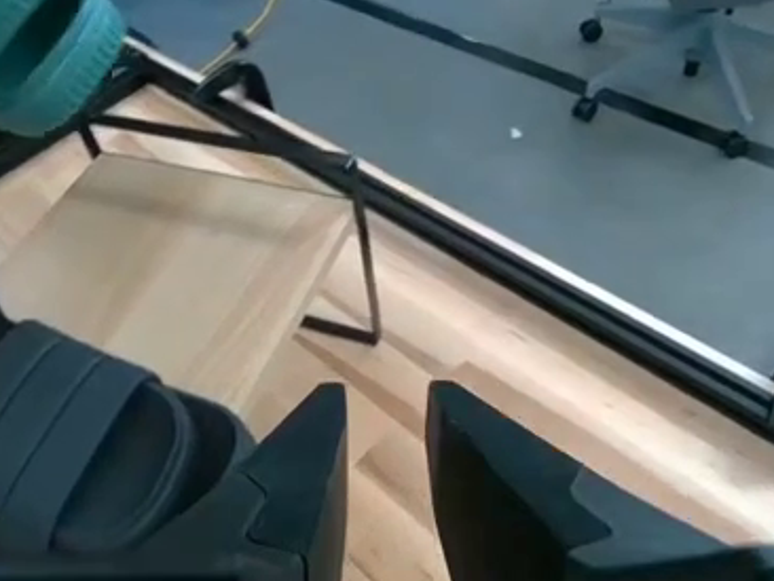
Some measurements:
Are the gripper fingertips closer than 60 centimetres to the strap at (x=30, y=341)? Yep.
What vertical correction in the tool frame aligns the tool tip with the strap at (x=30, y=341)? 7.0 centimetres down.
